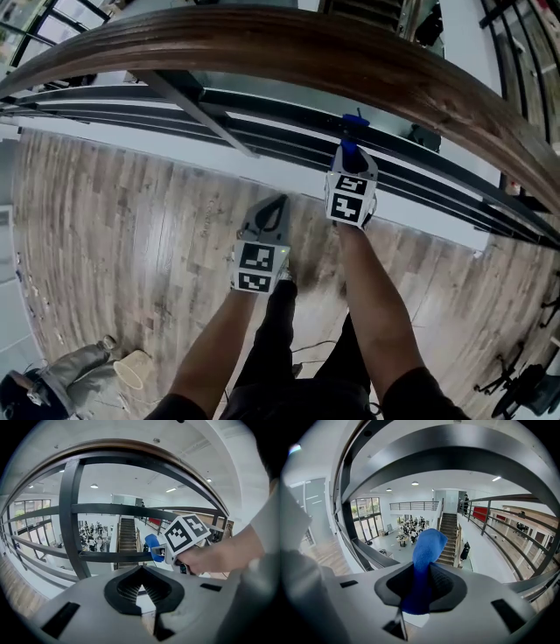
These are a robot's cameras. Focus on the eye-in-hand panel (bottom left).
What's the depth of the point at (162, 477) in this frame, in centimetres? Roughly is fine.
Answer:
~382 cm
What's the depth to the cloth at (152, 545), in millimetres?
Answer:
~288 mm
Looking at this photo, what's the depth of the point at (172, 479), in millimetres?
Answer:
~3686 mm
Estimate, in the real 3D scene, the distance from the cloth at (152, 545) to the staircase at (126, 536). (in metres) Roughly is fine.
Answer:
~4.71 m
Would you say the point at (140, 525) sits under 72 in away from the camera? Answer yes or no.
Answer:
no
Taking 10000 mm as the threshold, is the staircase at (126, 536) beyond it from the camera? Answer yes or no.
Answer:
no
